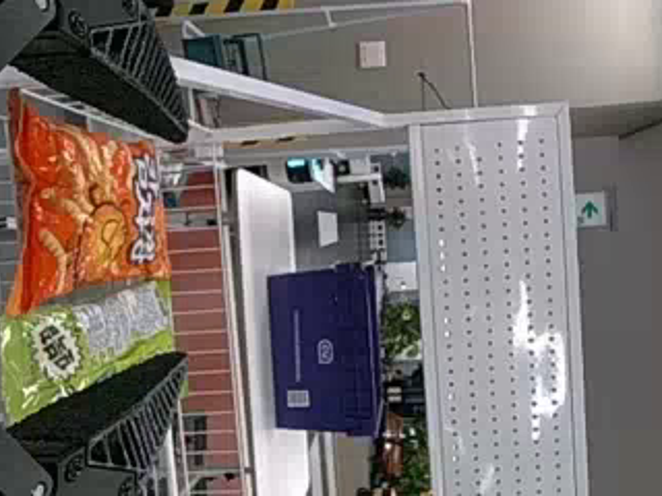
the orange bag located at 79,207-to-spot at pixel 241,63 depth gap = 1.64 m.
lens-to-spot at pixel 596,253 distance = 3.03 m.
the spot at pixel 524,236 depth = 0.51 m.
camera range to the spot at pixel 454,238 = 0.52 m.
the spot at pixel 615,418 z distance from camera = 2.92 m.
the spot at pixel 265,271 distance from lens = 1.48 m.
